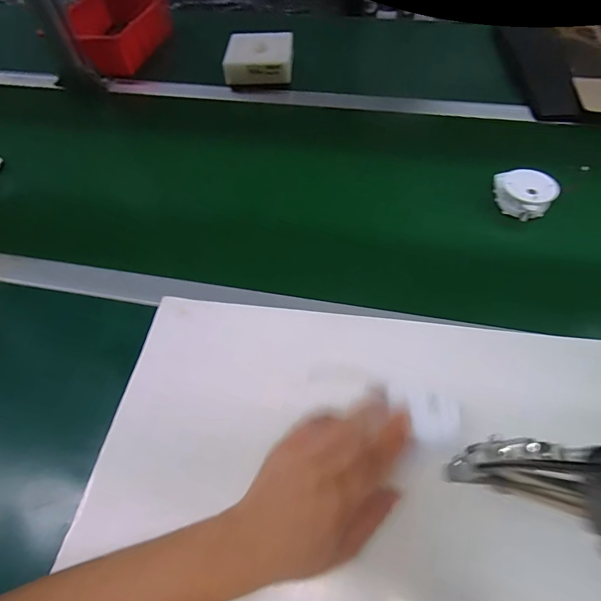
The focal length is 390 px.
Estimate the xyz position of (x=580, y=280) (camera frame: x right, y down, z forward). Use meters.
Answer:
(0.457, -0.032, 0.639)

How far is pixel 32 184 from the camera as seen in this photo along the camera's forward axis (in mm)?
650

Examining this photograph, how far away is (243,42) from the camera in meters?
0.737

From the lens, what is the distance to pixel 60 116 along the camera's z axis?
0.747 metres

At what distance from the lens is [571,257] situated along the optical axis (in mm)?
650

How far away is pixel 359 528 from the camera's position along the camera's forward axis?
0.304 metres

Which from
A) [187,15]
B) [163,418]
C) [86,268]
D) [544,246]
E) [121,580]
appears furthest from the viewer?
[187,15]

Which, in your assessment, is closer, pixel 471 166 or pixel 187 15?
pixel 471 166

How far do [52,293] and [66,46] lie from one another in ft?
1.684

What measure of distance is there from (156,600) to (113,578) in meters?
0.035

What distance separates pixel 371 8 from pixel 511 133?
143.2 cm

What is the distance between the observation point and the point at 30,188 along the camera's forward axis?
2.126 ft

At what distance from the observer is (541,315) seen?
2.229 feet

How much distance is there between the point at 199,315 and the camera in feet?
1.465

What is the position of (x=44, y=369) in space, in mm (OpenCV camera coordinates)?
(-292, 78, 446)

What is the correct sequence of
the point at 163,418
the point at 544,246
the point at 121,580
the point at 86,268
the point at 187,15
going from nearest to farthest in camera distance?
the point at 121,580
the point at 163,418
the point at 86,268
the point at 544,246
the point at 187,15

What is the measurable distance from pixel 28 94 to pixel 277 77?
18.64 inches

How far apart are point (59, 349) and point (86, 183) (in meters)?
0.402

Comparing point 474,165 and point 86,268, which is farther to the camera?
point 474,165

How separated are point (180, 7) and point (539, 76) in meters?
1.730

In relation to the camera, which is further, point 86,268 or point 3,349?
point 86,268

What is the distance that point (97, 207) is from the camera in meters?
0.742

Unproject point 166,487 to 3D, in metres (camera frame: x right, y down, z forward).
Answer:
(-0.150, 0.209, 0.437)
